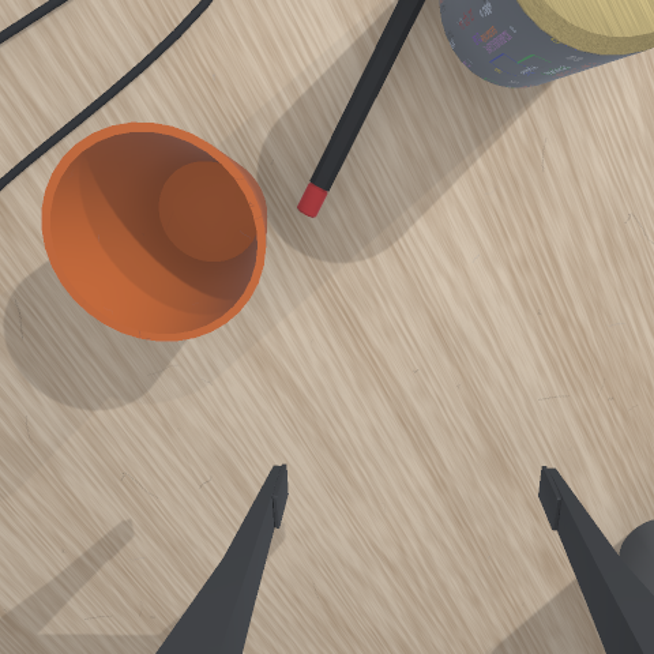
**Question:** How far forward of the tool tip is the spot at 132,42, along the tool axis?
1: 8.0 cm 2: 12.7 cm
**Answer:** 2

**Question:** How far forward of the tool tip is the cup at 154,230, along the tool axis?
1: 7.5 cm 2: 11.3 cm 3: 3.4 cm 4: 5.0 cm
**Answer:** 2

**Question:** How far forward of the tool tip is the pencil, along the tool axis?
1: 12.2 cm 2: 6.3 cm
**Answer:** 1

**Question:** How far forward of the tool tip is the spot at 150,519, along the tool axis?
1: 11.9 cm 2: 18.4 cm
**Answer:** 1

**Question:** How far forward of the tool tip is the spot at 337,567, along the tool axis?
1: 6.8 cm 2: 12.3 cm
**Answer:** 2

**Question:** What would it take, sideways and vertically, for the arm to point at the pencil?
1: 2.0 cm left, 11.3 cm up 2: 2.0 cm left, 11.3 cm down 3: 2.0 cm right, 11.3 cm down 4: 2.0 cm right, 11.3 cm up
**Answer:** 1

